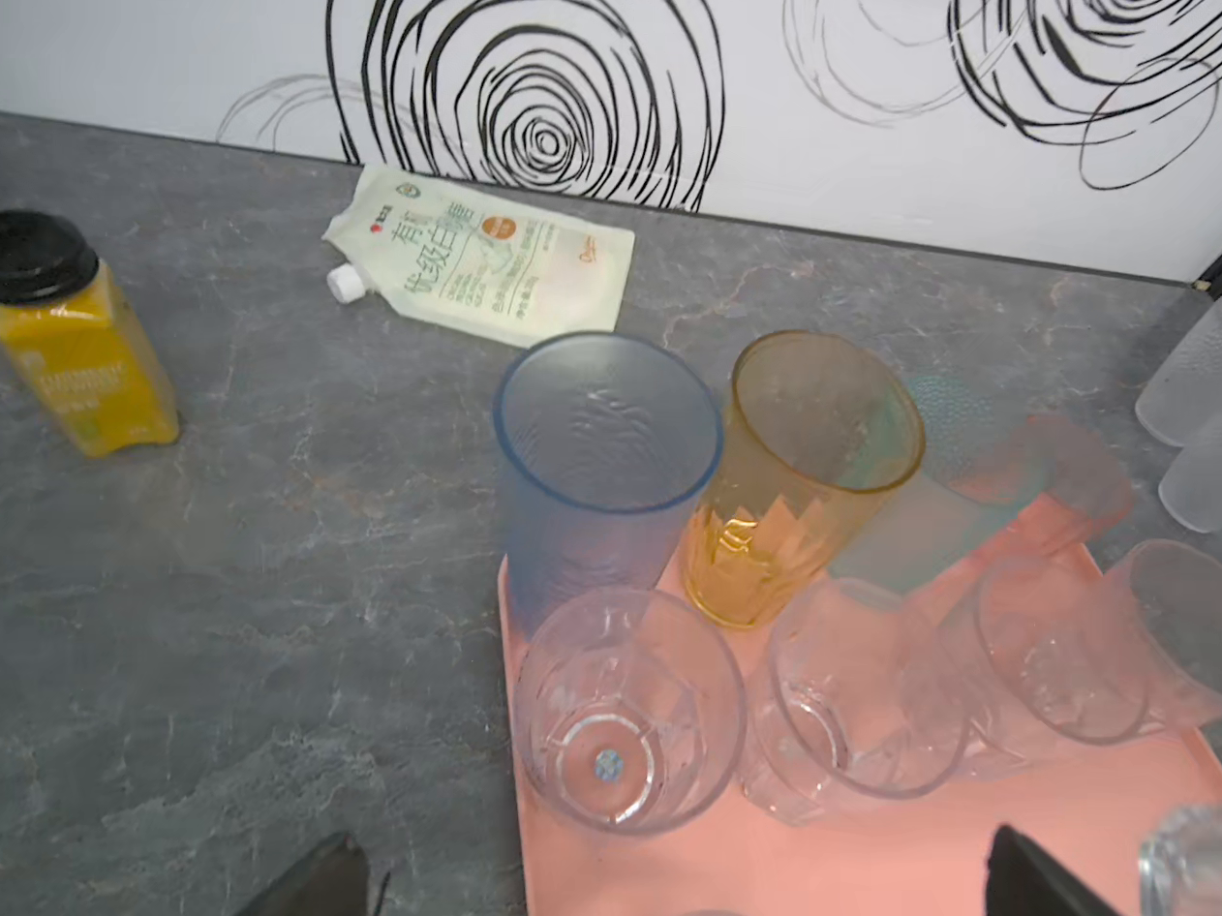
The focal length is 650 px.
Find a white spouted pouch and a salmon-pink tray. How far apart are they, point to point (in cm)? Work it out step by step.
White spouted pouch: pixel (481, 264), depth ≈ 45.9 cm
Salmon-pink tray: pixel (869, 889), depth ≈ 30.0 cm
Offset across the image ≈ 39.2 cm
Depth offset = 45.9 - 30.0 = 15.9 cm
Distance = √(offset across the image² + depth offset²) = √(39.2² + 15.9²) = 42.3 cm
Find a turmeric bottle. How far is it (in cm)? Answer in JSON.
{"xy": [61, 320], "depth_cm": 27.5}
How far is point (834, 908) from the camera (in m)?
0.29
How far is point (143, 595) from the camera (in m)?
0.30
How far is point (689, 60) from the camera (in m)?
0.53
